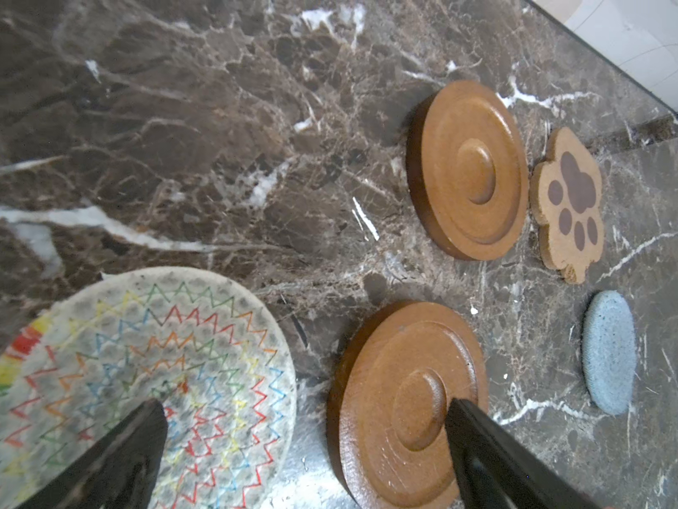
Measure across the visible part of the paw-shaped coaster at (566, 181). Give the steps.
Real size ≈ 12.7 cm
Edges: (563, 127), (570, 282)
Apparent size = √((570 - 563)² + (282 - 127)²) = 155 px
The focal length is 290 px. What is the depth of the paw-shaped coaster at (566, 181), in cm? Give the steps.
Distance = focal length × real size / apparent size = 290 × 12.7 / 155 = 23.8 cm
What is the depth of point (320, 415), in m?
0.139
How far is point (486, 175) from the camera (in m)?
0.197
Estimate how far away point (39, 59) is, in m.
0.098
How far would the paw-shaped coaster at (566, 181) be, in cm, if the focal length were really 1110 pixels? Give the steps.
Distance = focal length × real size / apparent size = 1110 × 12.7 / 155 = 90.9 cm
